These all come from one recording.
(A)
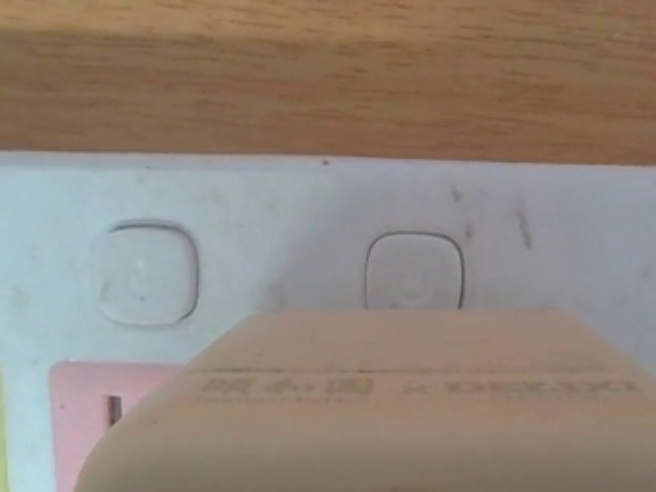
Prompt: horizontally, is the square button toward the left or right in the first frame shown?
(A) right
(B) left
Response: B

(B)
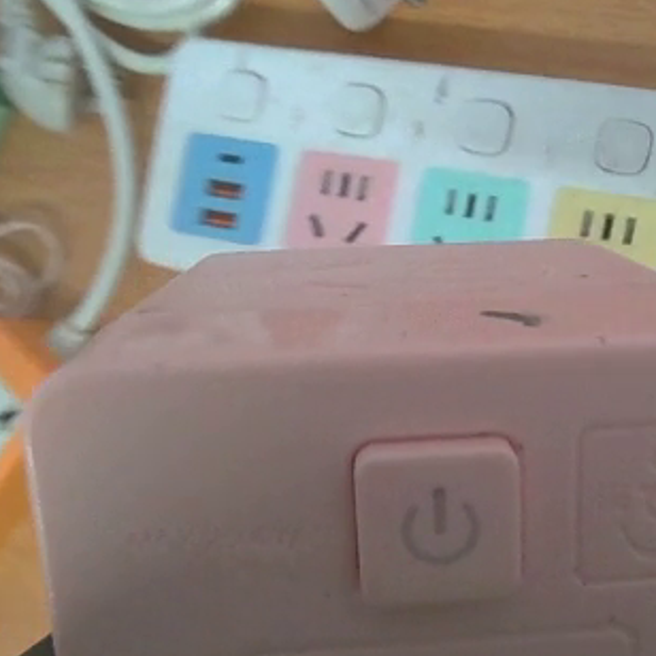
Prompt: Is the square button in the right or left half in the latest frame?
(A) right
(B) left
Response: A

